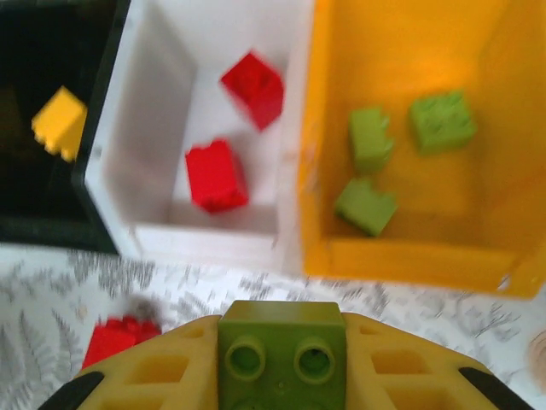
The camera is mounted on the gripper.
The camera depth at the white bin near (205, 243) is 7.9 inches.
The range from the camera to the light green lego near (281, 359) is 3.0 inches.
The depth of the spot at pixel (393, 28) minus the depth of the orange bin near (401, 256) comes out to 1.8 inches.
The real-world distance between the spot at pixel (210, 105) and the white bin near (205, 243) is approximately 5.0 inches.
The distance between the lens and the spot at pixel (323, 102) is 6.8 inches.
From the lens, the spot at pixel (202, 125) is about 10.6 inches away.
From the light green lego near (281, 359) to the orange bin near (401, 256) it is 4.6 inches.
